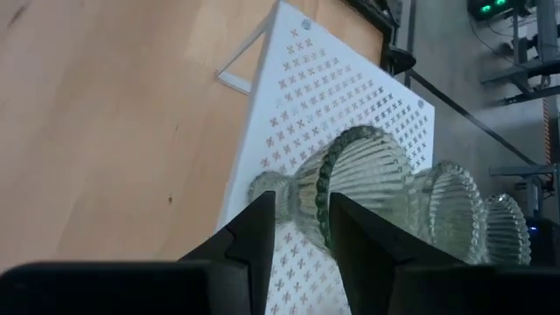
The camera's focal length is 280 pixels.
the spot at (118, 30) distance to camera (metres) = 0.304
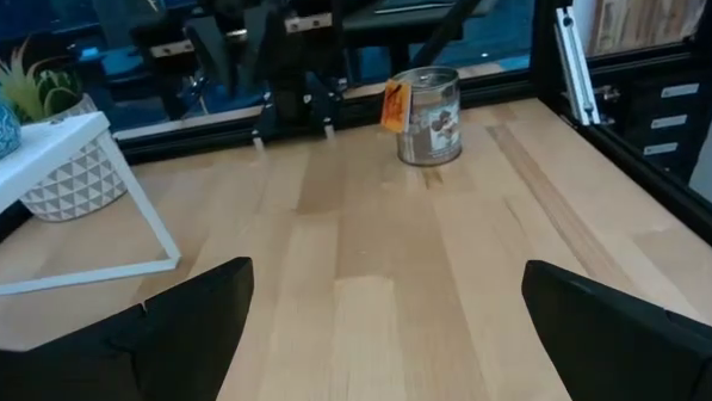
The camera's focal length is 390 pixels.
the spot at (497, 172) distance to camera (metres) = 0.418
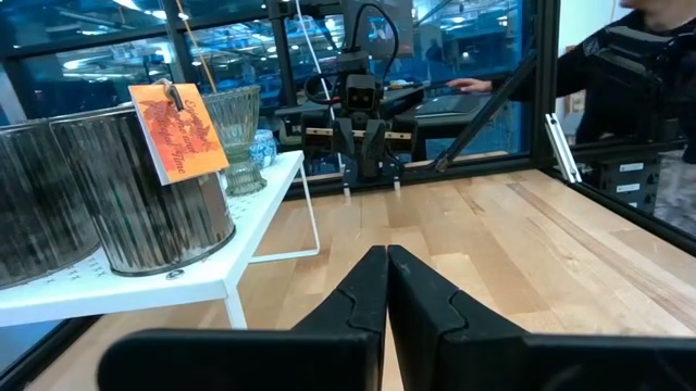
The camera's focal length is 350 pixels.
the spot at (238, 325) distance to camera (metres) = 0.203
